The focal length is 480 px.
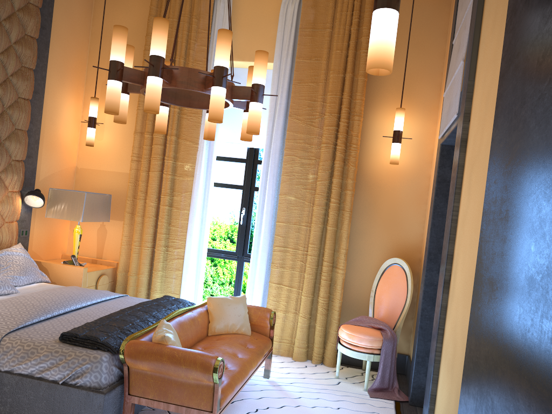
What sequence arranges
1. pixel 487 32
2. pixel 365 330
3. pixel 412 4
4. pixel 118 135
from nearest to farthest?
pixel 487 32 → pixel 365 330 → pixel 412 4 → pixel 118 135

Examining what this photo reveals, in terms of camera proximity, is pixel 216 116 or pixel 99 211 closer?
pixel 216 116

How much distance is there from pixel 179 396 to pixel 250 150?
3.12 metres

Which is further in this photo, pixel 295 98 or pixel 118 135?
pixel 118 135

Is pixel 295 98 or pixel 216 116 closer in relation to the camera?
pixel 216 116

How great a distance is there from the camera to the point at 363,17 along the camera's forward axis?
15.4 feet

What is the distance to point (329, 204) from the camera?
4.76 metres

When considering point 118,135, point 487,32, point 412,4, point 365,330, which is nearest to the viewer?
point 487,32

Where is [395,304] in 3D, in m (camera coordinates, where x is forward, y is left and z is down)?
(4.45, -1.12, 0.82)

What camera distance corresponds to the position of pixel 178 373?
2.73 metres

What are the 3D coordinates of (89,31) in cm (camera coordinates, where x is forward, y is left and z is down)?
(546, 213, -212)

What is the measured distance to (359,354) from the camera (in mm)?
4123

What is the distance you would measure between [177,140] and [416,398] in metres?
3.39

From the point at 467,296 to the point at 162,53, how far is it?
209 centimetres

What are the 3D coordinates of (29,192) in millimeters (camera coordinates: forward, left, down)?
(4594, 2365, -234)

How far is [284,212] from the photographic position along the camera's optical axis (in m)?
4.83

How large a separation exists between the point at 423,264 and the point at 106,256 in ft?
11.3

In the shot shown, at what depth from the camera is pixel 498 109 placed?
1.10m

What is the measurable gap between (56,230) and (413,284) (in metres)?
3.87

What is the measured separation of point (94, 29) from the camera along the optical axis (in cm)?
547

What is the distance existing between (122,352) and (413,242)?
3.01 m

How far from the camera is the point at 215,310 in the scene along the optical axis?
397cm

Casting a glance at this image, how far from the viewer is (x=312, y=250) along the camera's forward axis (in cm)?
469
